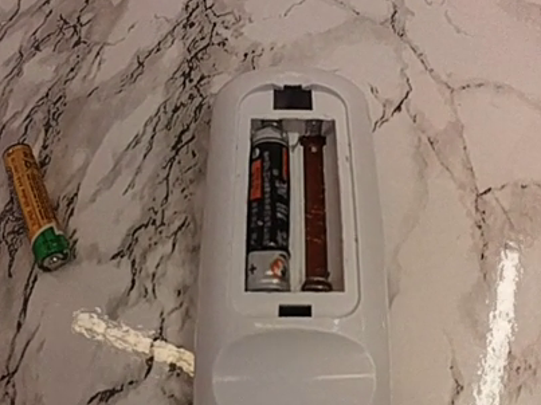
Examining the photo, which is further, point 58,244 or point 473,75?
point 473,75

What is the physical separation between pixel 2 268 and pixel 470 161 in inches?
5.78

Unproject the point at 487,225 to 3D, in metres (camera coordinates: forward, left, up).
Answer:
(0.123, -0.064, -0.006)

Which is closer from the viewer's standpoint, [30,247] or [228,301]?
[228,301]

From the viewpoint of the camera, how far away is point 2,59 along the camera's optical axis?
15.7 centimetres

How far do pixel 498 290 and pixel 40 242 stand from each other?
0.13 m

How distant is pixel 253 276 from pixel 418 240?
5.2 centimetres

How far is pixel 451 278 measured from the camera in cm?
11.6

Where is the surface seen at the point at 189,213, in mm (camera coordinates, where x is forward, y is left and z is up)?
(125, 22, -3)

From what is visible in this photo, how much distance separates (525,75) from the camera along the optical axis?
5.92 inches

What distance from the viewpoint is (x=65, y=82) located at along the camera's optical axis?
149 millimetres

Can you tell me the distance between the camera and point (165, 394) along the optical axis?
103 millimetres

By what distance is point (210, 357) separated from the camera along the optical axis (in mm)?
86

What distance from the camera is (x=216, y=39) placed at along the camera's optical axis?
0.511ft

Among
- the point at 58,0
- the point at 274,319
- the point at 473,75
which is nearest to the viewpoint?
the point at 274,319

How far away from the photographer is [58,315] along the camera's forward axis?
0.11 metres

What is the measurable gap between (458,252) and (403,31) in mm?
88

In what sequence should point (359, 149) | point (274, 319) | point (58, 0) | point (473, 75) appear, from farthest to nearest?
point (58, 0) > point (473, 75) > point (359, 149) > point (274, 319)

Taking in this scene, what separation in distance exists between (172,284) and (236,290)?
1.24 inches

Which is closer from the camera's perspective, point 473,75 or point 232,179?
point 232,179

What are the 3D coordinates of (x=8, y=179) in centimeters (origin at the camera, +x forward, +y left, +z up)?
(13.2, 8.6, 0.9)

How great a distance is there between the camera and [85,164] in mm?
133

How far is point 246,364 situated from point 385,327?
0.03 metres
